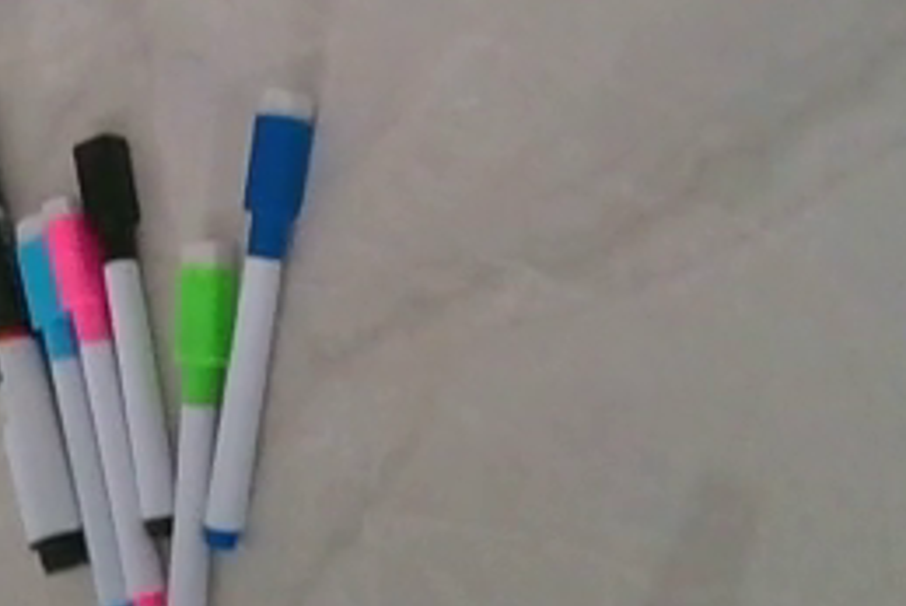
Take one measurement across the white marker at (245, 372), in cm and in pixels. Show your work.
Physical size ≈ 11.4 cm
Edges: (219, 548), (289, 91)
Size in the image = √((289 - 219)² + (548 - 91)²) = 462 px
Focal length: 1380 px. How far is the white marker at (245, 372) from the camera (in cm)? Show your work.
Depth = focal length · physical size / size in the image = 1380 · 11.4 / 462 = 34.1 cm
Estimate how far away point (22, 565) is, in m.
0.389
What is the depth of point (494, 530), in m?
0.307
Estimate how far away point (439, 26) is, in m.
0.321
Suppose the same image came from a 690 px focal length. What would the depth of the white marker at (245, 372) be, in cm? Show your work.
Depth = focal length · physical size / size in the image = 690 · 11.4 / 462 = 17.0 cm
